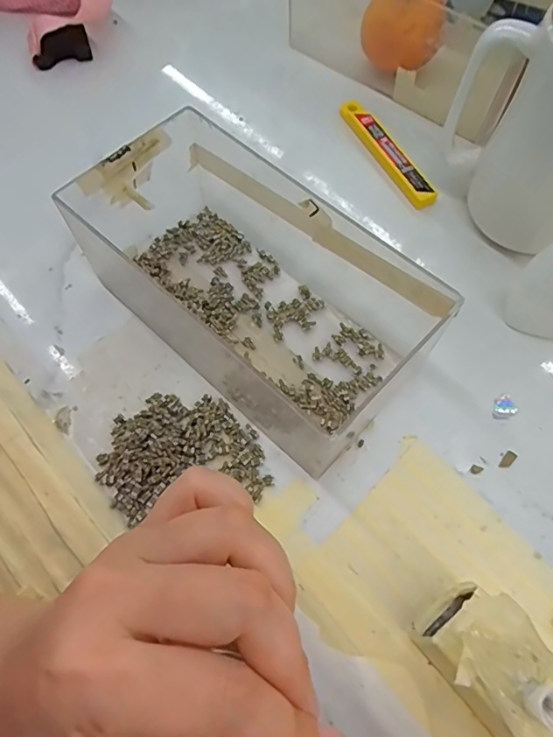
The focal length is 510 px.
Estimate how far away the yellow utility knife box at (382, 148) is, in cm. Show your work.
Endpoints: (345, 102), (429, 206)
Physical size ~ 9.1 cm
Apparent size = sqrt((429 - 345)**2 + (206 - 102)**2) = 134 px
Depth = focal length * physical size / apparent size = 510 * 9.1 / 134 = 34.6 cm
